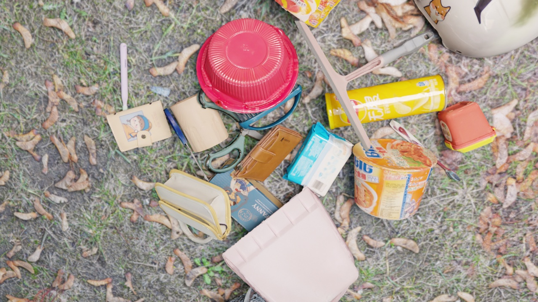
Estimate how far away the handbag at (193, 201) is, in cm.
81.4
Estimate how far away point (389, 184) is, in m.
0.680
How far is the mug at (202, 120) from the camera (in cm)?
78.0
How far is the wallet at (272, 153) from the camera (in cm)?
76.7
